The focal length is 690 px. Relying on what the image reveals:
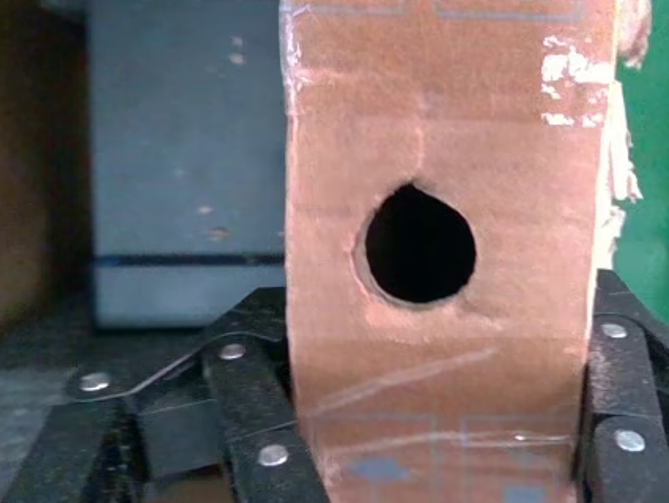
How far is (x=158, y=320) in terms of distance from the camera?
16.97 inches

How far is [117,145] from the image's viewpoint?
0.420m

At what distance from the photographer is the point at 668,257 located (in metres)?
0.446

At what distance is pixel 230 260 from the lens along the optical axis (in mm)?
432

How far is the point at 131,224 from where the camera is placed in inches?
16.88

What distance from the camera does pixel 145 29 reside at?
408 millimetres

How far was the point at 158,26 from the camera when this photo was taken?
408mm

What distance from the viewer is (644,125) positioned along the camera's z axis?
1.411 ft
